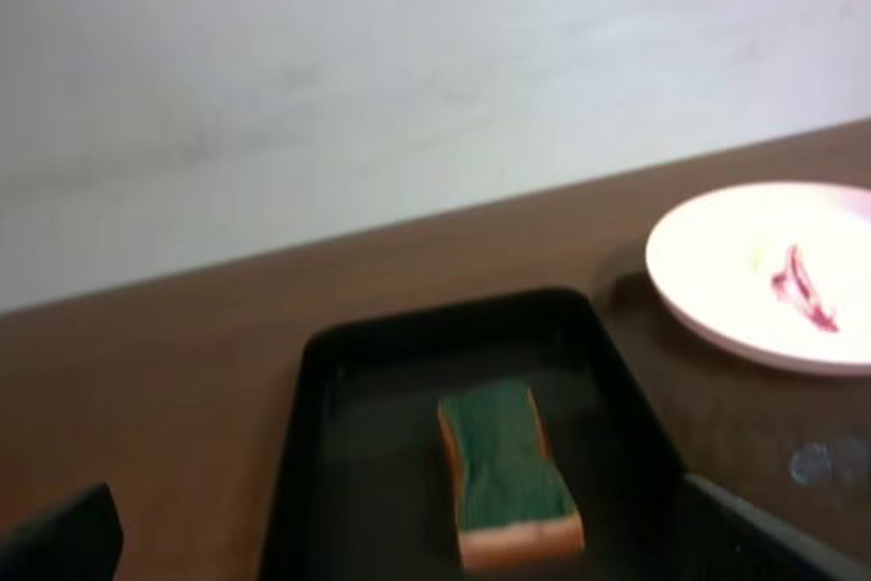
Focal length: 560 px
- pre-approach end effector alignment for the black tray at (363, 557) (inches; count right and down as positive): -0.6, 6.2
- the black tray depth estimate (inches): 10.8
